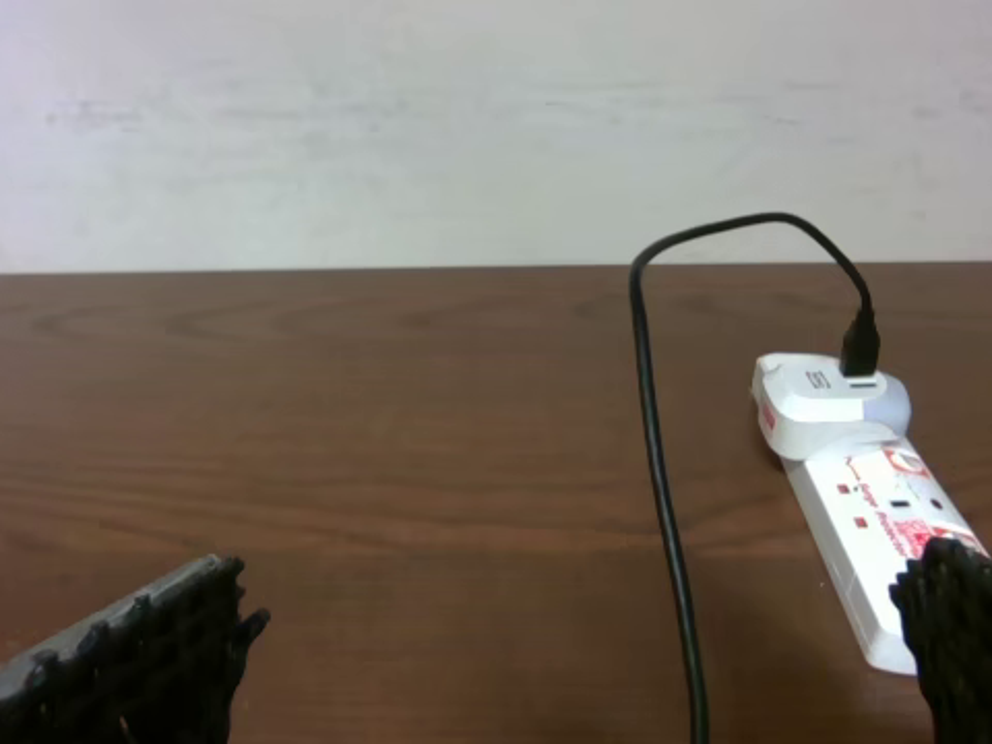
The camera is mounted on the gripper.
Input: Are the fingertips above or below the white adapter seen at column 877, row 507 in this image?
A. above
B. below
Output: B
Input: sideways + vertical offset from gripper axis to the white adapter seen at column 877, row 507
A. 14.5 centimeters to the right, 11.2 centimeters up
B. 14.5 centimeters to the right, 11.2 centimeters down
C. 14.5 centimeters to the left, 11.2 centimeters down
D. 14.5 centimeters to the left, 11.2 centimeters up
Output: B
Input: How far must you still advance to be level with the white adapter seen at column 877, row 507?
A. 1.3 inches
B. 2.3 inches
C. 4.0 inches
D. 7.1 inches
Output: D
